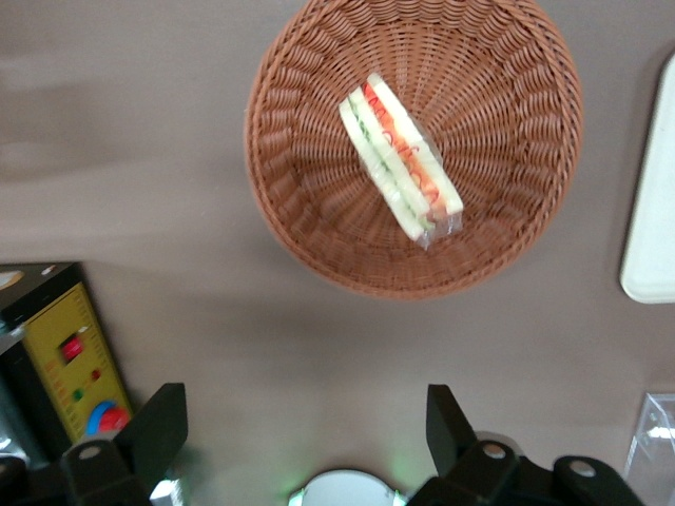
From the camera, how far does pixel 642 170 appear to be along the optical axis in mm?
399

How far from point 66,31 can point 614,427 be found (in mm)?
786

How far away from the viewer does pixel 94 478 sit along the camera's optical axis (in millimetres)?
94

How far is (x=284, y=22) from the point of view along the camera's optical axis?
37.3 cm

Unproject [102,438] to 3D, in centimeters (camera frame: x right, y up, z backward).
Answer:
(-6.4, -4.9, -11.0)

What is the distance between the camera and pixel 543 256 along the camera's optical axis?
450mm

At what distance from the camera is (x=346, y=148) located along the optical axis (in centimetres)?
40.1

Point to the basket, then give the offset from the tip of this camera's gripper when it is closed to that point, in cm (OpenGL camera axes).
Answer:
(316, 210), offset (-1.3, 10.4, -27.1)

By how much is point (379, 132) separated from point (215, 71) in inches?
7.11

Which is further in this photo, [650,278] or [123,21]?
[650,278]

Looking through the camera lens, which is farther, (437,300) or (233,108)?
(437,300)

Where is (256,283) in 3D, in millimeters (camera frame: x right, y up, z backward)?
(-101, -30, -495)

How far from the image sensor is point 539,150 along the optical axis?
1.222ft

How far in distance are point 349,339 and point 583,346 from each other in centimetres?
28.5

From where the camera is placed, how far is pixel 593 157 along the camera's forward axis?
1.315 ft

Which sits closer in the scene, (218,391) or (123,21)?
(123,21)

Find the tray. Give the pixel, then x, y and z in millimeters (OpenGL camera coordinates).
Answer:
(650, 210), at (317, 49, -416)

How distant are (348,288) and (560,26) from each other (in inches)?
12.02

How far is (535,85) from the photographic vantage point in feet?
1.143
